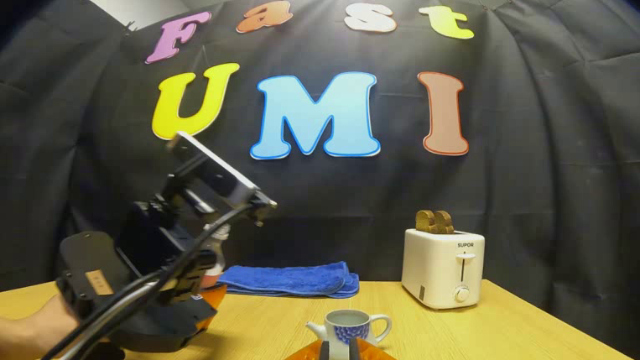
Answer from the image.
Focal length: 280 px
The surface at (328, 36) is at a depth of 80.4 centimeters.
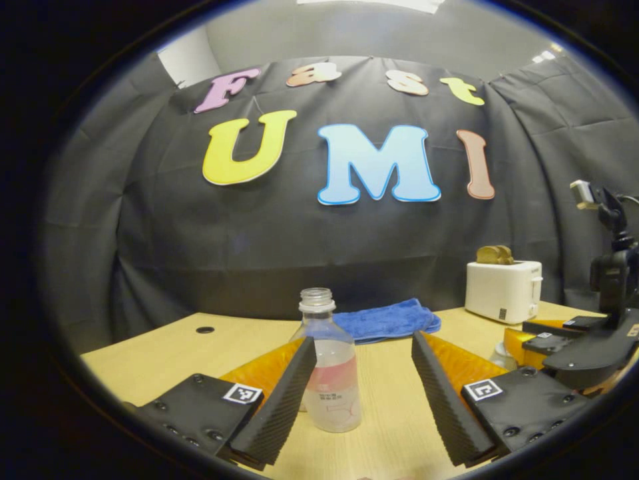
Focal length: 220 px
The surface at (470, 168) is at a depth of 53.7 centimeters.
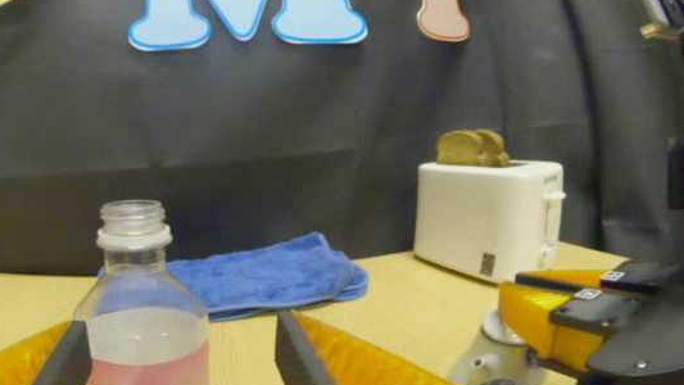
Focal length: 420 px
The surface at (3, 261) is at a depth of 45.5 centimeters.
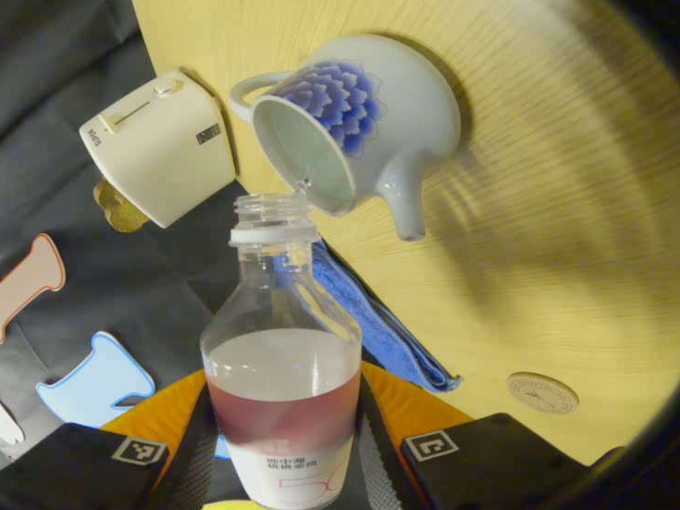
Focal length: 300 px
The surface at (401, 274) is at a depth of 30.1 centimeters.
